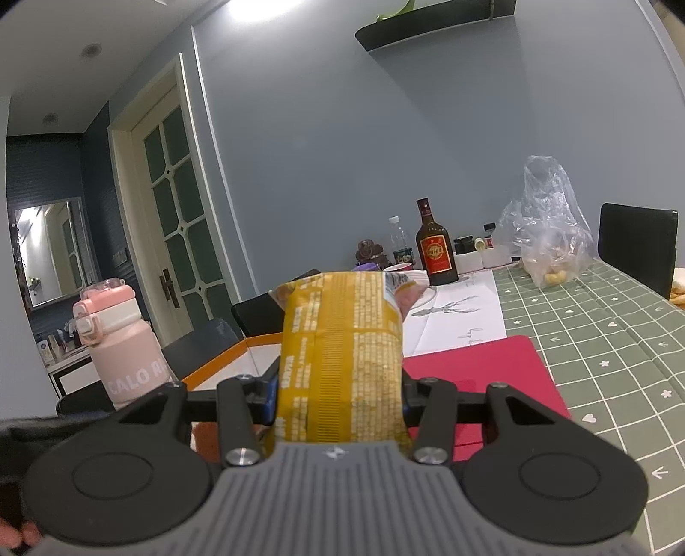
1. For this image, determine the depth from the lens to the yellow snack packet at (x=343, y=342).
Depth: 0.111 m.
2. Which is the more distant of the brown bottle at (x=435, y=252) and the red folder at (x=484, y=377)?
Farther: the brown bottle
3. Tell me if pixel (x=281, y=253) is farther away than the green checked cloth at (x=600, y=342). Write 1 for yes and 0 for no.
1
